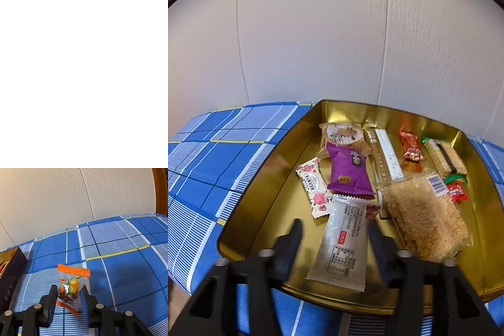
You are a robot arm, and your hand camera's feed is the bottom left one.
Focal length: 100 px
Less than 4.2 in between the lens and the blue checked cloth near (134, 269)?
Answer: No
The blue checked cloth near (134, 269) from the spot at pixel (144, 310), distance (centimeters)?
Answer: About 7.9 cm
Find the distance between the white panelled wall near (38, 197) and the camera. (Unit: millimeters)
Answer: About 301 mm
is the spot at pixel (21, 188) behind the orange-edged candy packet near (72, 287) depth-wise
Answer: Yes
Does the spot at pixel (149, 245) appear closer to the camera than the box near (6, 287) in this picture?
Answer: No
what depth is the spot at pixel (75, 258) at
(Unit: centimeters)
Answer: About 22.3 cm
